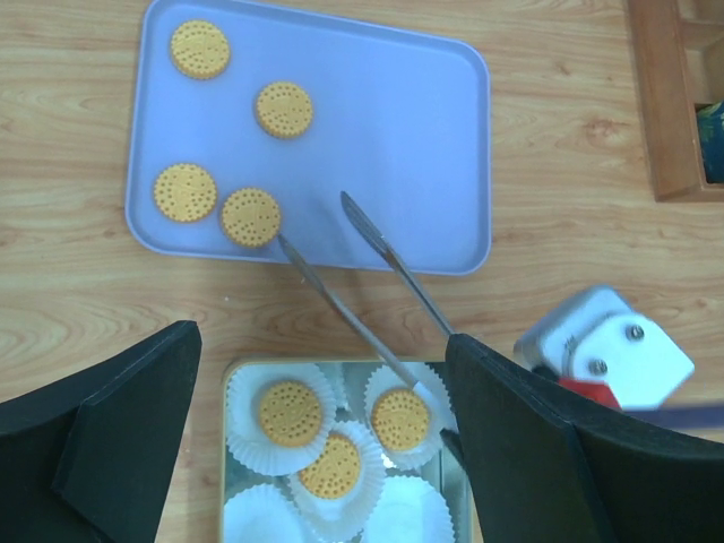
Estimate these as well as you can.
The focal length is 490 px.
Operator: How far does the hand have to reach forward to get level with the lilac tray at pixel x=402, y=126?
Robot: Approx. 30.6 centimeters.
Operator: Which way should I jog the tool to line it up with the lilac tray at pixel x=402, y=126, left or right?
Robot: Right.
